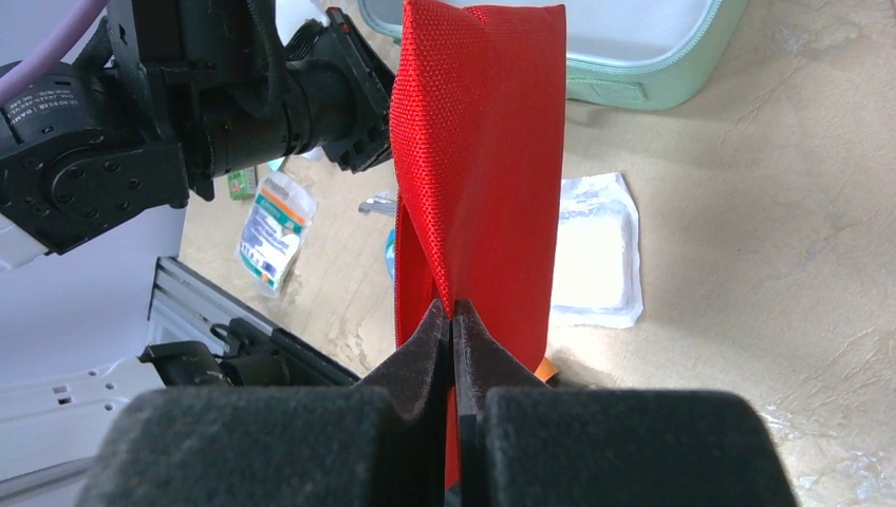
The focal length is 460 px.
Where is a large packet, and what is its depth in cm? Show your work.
Location: (284, 206)
Opposite edges: (257, 278), (293, 182)
Size in pixels = sqrt((293 - 257)**2 + (278 - 182)**2) = 103 px
True size ~ 11.9 cm
Distance = focal length * true size / size in pixels = 460 * 11.9 / 103 = 53.1 cm
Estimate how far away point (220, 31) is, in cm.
21.4
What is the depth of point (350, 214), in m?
0.47
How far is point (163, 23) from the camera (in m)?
0.20
